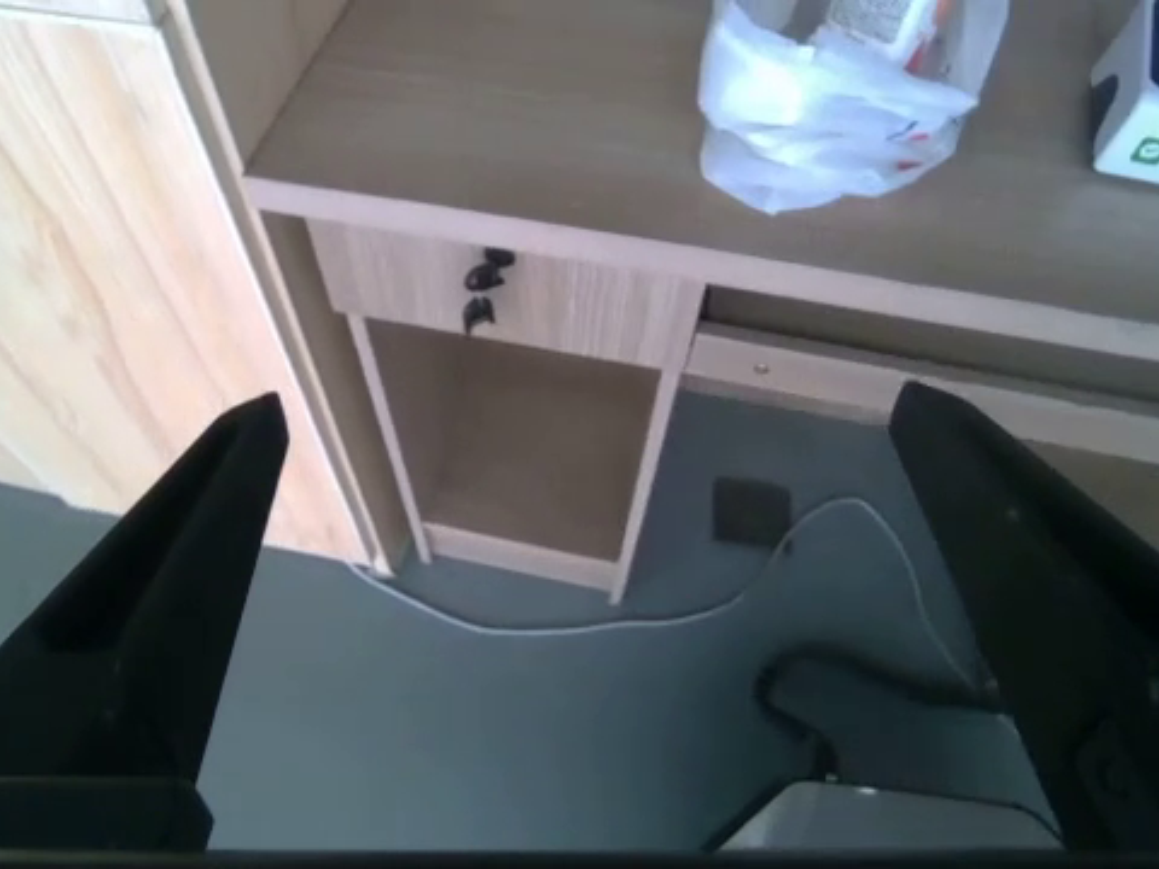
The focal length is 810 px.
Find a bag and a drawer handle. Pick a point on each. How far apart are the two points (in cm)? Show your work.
Bag: at (836, 124), depth ~ 47.8 cm
Drawer handle: at (481, 278), depth ~ 56.0 cm
Difference across the image ~ 22.8 cm
Depth difference = 56.0 - 47.8 = 8.2 cm
Total distance = sqrt(difference across the image**2 + depth difference**2) = sqrt(22.8**2 + 8.2**2) = 24.2 cm
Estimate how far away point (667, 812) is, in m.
1.001
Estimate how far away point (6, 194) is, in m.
0.592
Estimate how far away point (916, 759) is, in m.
1.036
